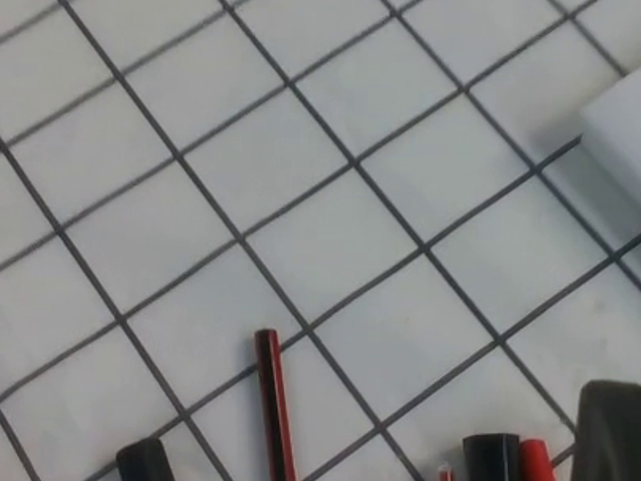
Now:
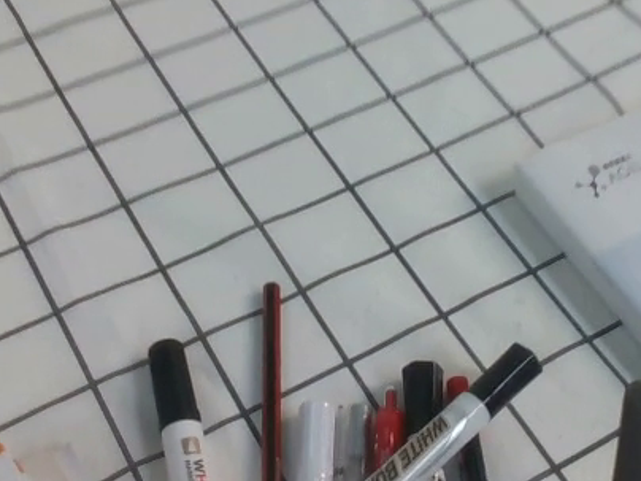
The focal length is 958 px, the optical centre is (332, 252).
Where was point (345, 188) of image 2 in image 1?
[348, 164]
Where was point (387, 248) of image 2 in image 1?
[415, 248]
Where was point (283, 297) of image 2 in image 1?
[283, 343]
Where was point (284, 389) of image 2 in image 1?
[301, 479]
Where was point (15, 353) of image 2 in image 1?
out of view
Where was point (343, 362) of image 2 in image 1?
[374, 428]
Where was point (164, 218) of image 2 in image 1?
[113, 244]
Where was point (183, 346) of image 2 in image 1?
[161, 437]
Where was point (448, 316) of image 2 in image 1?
[506, 341]
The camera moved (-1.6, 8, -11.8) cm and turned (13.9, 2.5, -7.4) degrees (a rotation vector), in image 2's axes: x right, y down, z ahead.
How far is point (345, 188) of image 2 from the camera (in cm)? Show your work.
In image 1: (348, 164)
Lens distortion: small
Corrected for the turn = (348, 164) rotated by (-13.9, -2.5, 7.4) degrees = (302, 397)
Parallax in y = 397 − 188 = 209 px
Pixels from centre = 397 − 252 = 145 px
Depth = (focal length × move down − pixels from centre × move ahead) / parallax = (958 × 8 − 145 × (-11.8)) / 209 = (7664 − (-1711)) / 209 = 9375 / 209 = 44.9 cm
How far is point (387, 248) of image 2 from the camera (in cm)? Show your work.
In image 1: (415, 248)
Lens distortion: small
Corrected for the turn = (415, 248) rotated by (-13.9, -2.5, 7.4) degrees = (359, 492)
Parallax in y = 492 − 248 = 244 px
Pixels from centre = 492 − 252 = 240 px
Depth = (focal length × move down − pixels from centre × move ahead) / parallax = (958 × 8 − 240 × (-11.8)) / 244 = (7664 − (-2832)) / 244 = 10496 / 244 = 43.0 cm
